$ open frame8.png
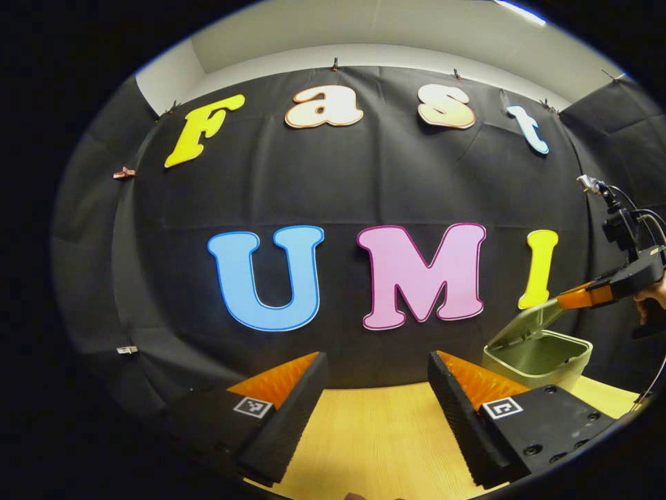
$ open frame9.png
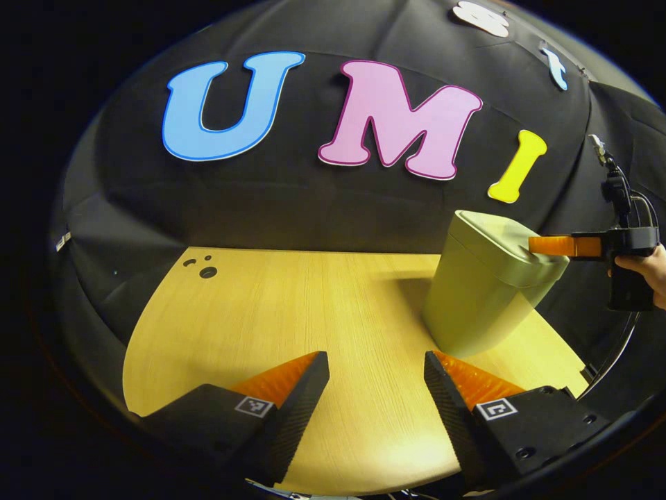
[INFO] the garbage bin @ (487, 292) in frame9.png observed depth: 26.3 cm.
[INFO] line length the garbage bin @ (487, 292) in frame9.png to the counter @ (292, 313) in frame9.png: 37.1 cm.
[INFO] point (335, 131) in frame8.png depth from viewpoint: 53.1 cm.
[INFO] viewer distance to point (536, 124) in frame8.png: 44.7 cm.
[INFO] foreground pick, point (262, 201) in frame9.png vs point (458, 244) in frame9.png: Point (458, 244) in frame9.png.
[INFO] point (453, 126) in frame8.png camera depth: 49.5 cm.
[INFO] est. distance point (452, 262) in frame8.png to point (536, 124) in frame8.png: 76.8 cm.
